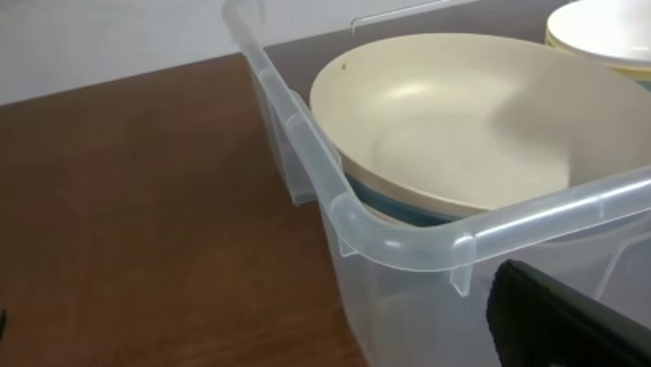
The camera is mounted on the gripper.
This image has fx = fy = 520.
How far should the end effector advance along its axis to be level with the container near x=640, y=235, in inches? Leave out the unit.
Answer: 2.7
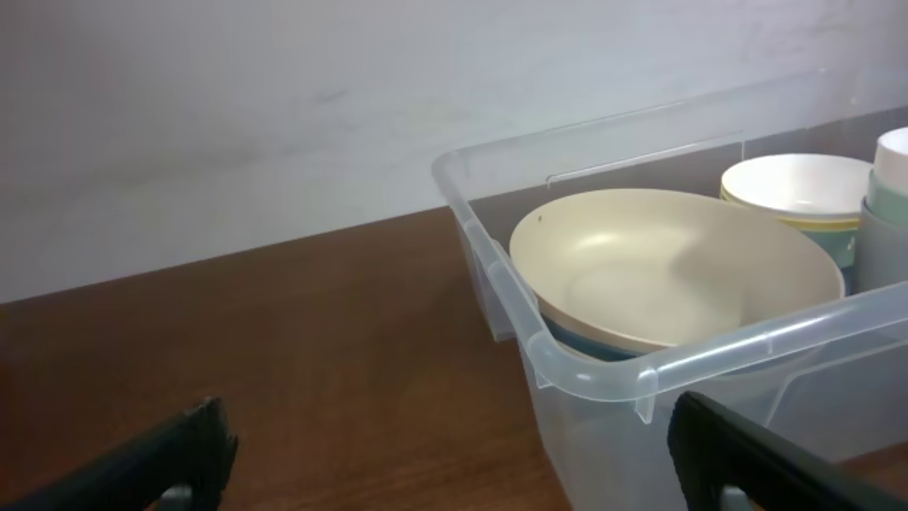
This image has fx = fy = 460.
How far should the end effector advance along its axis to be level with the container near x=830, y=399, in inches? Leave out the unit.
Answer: 3.2
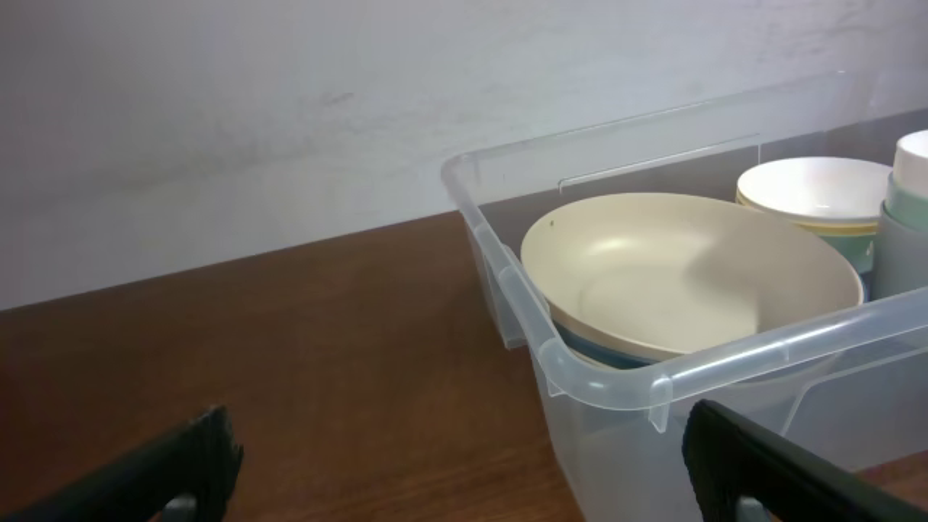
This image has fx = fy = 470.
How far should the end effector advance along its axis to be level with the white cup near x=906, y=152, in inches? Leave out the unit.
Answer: 7.7
